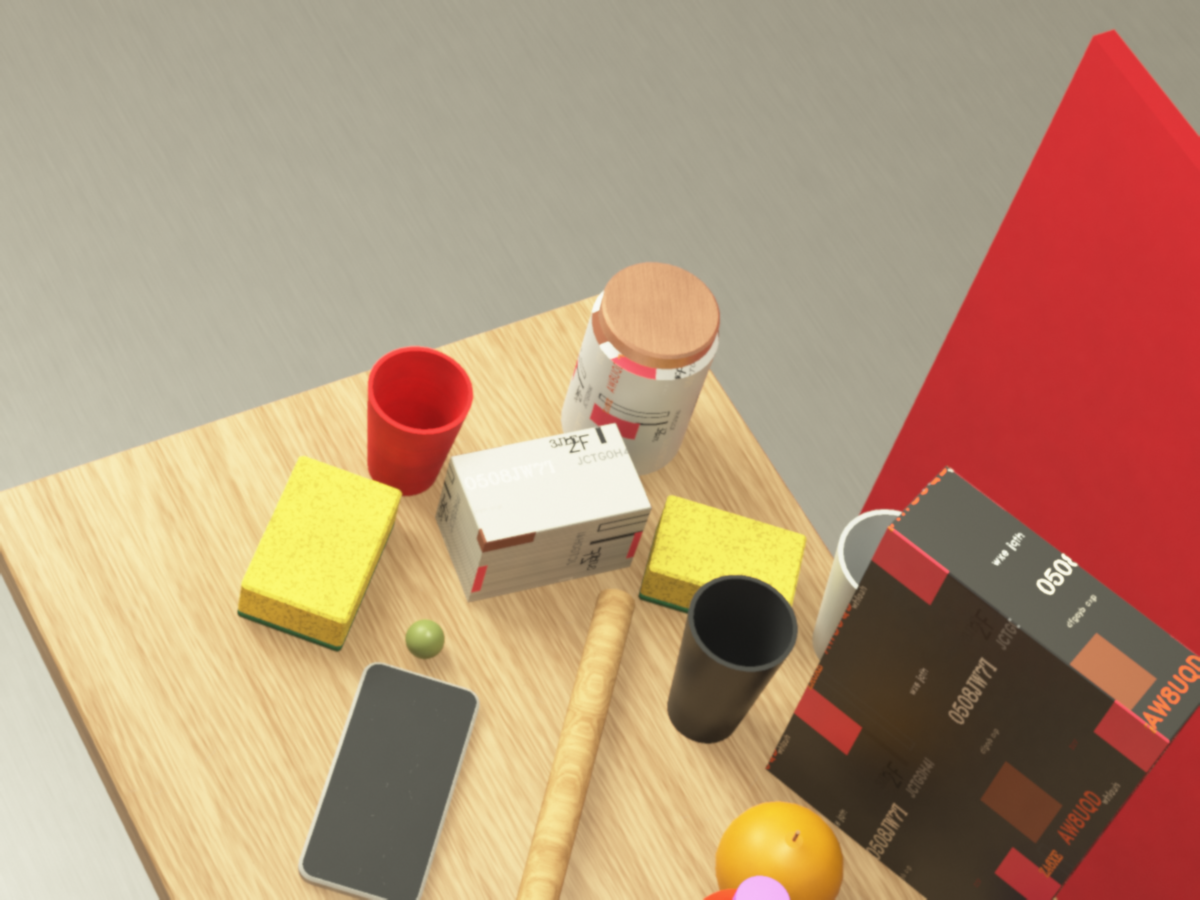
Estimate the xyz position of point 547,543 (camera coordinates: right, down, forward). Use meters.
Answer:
(-0.033, 0.059, 1.704)

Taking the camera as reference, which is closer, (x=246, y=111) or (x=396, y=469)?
(x=396, y=469)

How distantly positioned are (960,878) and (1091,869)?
73.9 centimetres

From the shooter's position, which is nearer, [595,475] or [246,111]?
[595,475]

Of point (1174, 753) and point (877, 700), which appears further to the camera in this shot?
point (1174, 753)

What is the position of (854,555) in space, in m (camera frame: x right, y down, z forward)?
(0.162, 0.067, 1.729)

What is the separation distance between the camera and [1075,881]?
7.768 feet

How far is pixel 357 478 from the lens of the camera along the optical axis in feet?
5.662

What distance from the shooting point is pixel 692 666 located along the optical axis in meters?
1.640

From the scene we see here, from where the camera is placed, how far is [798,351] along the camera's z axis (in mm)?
3063

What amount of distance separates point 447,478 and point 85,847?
39.00 inches

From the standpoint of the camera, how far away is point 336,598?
167.3 cm

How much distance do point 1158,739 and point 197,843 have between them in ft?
1.857

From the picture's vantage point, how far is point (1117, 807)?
4.900 feet

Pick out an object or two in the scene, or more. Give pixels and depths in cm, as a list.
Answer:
- ball [425, 639]: 168.5 cm
- box [541, 512]: 169.5 cm

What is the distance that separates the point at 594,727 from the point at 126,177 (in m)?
1.524

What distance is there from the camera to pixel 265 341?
2931 mm

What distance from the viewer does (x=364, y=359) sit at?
2942 millimetres
